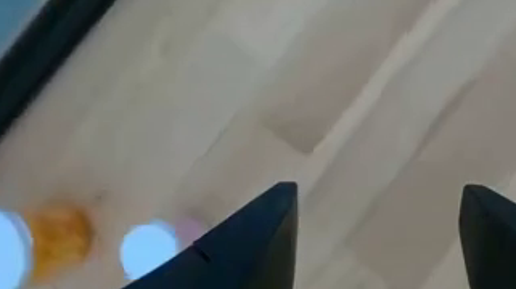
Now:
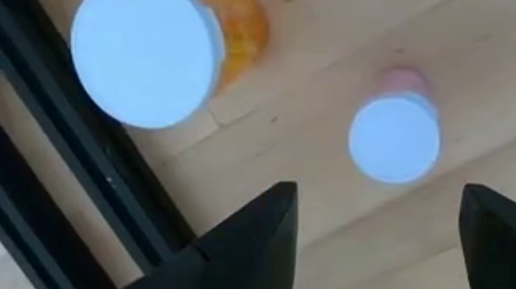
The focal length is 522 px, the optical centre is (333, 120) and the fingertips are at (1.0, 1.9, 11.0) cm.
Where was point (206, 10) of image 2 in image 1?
[16, 218]
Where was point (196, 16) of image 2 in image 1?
[7, 221]
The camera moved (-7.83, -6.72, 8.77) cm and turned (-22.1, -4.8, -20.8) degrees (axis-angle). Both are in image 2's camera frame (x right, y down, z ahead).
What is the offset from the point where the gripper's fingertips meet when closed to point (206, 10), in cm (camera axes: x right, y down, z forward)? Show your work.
Same point in image 1: (16, 218)
Lens distortion: small
Corrected for the turn = (16, 218) rotated by (22.1, 4.8, 20.8) degrees = (83, -94)
Parallax in x = 83 - 206 = -123 px
Pixels from centre = 83 - 333 = -250 px
Depth = (focal length · move right - pixels from centre · move ahead) / parallax = (522 · (-7.83) - (-250) · 8.77) / (-123) = (-4087.26 - (-2192.5)) / (-123) = -1894.76 / (-123) = 15.4 cm
Right of the camera = (x - centre x) · depth / focal length = (206 - 333) · 15.4 / 522 = -3.7 cm
Down from the camera = (y - centre y) · depth / focal length = (10 - 120) · 15.4 / 522 = -3.2 cm
From the fingertips = (right, down, depth) - fingertips = (-3.7, -3.2, 15.4) - (1.0, 1.9, 11.0) = (-4.7, -5.1, 4.4) cm
Would closing now pinch that exact spot? no
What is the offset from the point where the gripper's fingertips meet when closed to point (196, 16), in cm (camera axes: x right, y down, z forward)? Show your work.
Same point in image 1: (7, 221)
Lens distortion: small
Corrected for the turn = (7, 221) rotated by (22.1, 4.8, 20.8) degrees = (74, -94)
Parallax in x = 74 - 196 = -122 px
Pixels from centre = 74 - 333 = -259 px
Depth = (focal length · move right - pixels from centre · move ahead) / parallax = (522 · (-7.83) - (-259) · 8.77) / (-122) = (-4087.26 - (-2271.43)) / (-122) = -1815.83 / (-122) = 14.9 cm
Right of the camera = (x - centre x) · depth / focal length = (196 - 333) · 14.9 / 522 = -3.9 cm
Down from the camera = (y - centre y) · depth / focal length = (16 - 120) · 14.9 / 522 = -3.0 cm
From the fingertips = (right, down, depth) - fingertips = (-3.9, -3.0, 14.9) - (1.0, 1.9, 11.0) = (-4.9, -4.9, 3.9) cm
Would closing now pinch that exact spot? no
